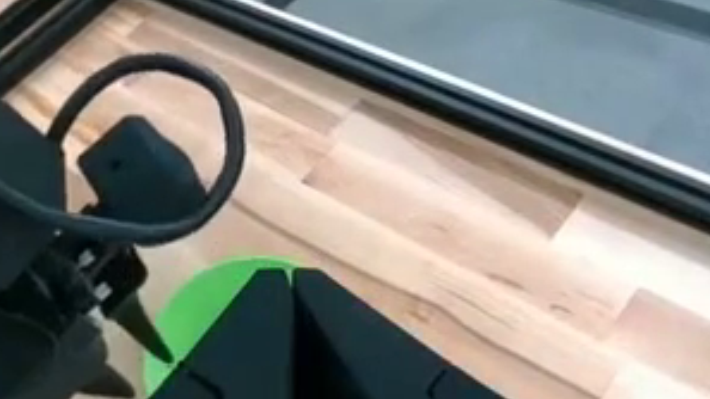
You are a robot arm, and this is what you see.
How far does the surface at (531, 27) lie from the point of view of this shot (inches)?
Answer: 74.0 inches
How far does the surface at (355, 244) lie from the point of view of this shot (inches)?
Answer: 20.4 inches
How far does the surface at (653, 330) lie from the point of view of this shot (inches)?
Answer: 18.3 inches
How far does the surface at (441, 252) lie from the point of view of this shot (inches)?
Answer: 20.0 inches
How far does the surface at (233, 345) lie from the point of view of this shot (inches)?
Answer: 3.1 inches
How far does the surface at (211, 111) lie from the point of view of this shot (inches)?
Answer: 23.8 inches
